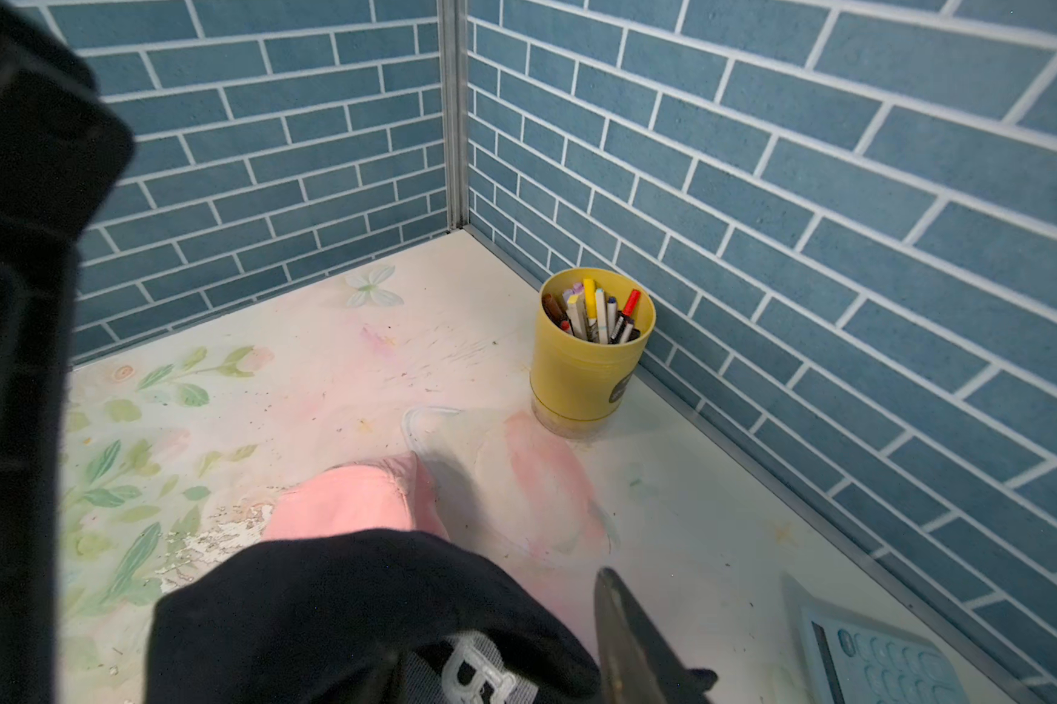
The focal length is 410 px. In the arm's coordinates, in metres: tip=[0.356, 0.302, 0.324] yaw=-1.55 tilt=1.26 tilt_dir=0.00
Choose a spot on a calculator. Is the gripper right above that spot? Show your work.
Calculator: at (866, 667)
Going straight down, the gripper lands: below the picture
Error right in the picture ≈ 0.330 m
Error up in the picture ≈ 0.040 m
Picture right, in the arm's axes = (cos(yaw), sin(yaw)) = (cos(-1.55), sin(-1.55)) = (0.021, -1.000)
Picture up, in the arm's axes = (-sin(yaw), cos(yaw)) = (1.000, 0.021)
Move = error right * picture right + error up * picture up = 0.330 * (0.021, -1.000) + 0.040 * (1.000, 0.021) = (0.047, -0.329) m
Goal = tip + move = (0.356, 0.302) + (0.047, -0.329) = (0.403, -0.027) m
Length of the move = sqrt(0.047^2 + (-0.329)^2) = 0.332 m
Lined up (within 0.02 m)? 0.332 >= 0.02, so no
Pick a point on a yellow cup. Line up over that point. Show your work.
Yellow cup: at (579, 377)
Going straight down, the gripper lands: below the picture
Error right in the picture ≈ 0.100 m
Error up in the picture ≈ 0.244 m
Picture right, in the arm's axes = (cos(yaw), sin(yaw)) = (cos(-1.55), sin(-1.55)) = (0.021, -1.000)
Picture up, in the arm's axes = (-sin(yaw), cos(yaw)) = (1.000, 0.021)
Move = error right * picture right + error up * picture up = 0.100 * (0.021, -1.000) + 0.244 * (1.000, 0.021) = (0.246, -0.095) m
Goal = tip + move = (0.356, 0.302) + (0.246, -0.095) = (0.602, 0.207) m
Length of the move = sqrt(0.246^2 + (-0.095)^2) = 0.264 m
Lined up before the move (within 0.02 m)? 0.264 >= 0.02, so no
